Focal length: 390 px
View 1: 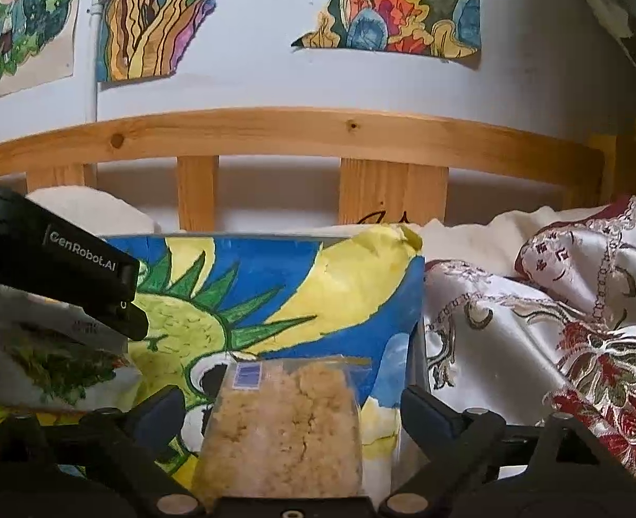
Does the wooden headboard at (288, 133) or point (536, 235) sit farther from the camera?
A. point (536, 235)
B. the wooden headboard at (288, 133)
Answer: B
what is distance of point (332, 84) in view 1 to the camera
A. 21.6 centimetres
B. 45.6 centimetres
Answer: B
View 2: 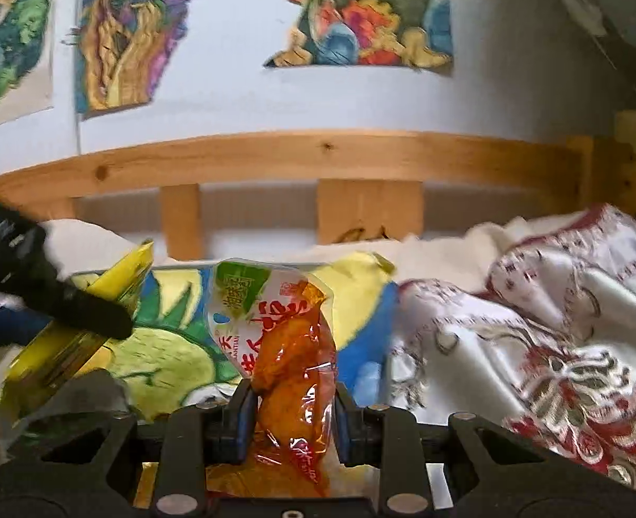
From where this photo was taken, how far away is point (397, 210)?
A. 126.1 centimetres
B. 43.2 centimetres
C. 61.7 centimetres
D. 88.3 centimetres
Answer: B
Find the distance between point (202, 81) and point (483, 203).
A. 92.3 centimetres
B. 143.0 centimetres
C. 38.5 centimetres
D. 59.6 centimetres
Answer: C
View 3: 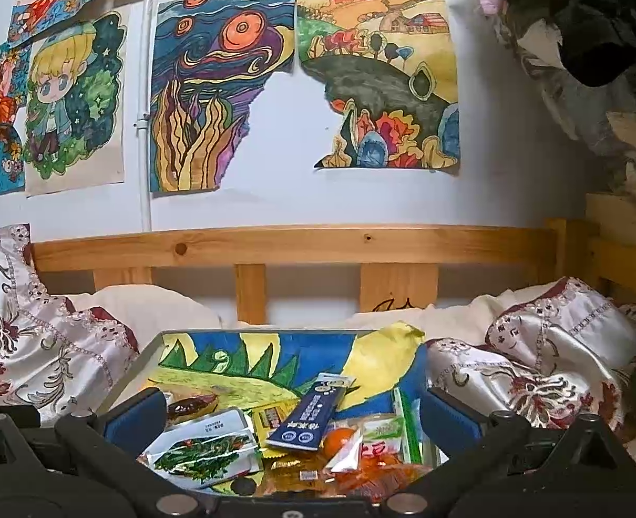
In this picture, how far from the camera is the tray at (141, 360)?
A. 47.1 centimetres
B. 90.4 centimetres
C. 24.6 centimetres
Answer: A
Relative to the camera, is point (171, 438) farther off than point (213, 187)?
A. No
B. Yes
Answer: A
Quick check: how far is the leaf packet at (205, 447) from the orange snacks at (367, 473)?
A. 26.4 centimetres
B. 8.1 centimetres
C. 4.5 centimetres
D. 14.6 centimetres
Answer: D
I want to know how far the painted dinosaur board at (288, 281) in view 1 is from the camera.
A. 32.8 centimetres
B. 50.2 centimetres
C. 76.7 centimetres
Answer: A
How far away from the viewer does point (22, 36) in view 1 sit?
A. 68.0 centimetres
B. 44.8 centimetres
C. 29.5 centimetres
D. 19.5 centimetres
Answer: B
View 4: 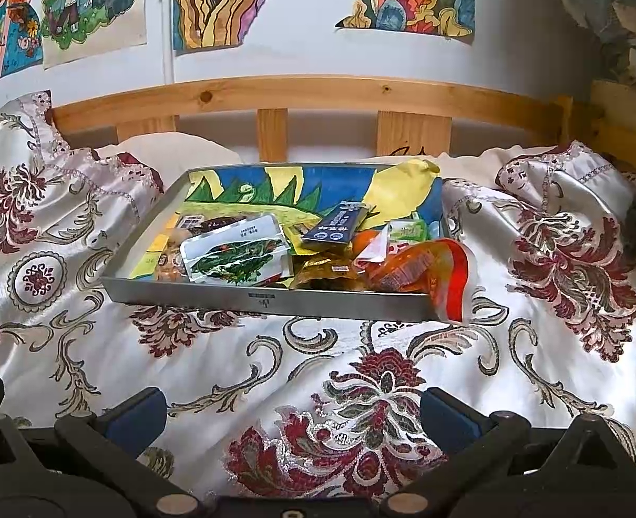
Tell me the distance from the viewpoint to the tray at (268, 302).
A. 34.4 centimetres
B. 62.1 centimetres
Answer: A
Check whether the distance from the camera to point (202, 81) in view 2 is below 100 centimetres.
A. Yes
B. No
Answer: A
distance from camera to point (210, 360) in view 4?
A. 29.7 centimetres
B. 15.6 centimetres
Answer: A
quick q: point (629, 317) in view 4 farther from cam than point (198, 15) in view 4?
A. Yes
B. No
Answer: B
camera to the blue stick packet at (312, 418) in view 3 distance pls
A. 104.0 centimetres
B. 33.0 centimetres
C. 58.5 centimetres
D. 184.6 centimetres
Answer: B
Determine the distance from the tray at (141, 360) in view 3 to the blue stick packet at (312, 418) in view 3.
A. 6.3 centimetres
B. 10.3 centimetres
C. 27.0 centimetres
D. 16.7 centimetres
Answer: C
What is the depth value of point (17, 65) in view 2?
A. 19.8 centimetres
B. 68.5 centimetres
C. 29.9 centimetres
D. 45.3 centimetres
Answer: D
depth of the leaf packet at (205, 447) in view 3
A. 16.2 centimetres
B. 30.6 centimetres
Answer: B
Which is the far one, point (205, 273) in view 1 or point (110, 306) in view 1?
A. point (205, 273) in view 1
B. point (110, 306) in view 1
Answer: A
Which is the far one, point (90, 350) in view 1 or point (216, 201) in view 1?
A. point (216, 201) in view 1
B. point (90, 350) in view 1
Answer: A
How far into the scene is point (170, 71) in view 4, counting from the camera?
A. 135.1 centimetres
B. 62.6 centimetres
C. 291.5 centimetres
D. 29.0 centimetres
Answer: B
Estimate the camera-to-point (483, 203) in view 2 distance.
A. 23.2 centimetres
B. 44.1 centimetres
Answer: B
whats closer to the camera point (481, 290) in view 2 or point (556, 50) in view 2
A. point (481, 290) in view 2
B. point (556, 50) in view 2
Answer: A
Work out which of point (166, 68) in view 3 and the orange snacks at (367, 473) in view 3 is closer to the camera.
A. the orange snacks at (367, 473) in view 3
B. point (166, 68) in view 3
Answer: A
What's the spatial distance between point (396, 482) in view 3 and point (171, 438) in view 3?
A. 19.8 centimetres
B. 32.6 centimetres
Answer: A
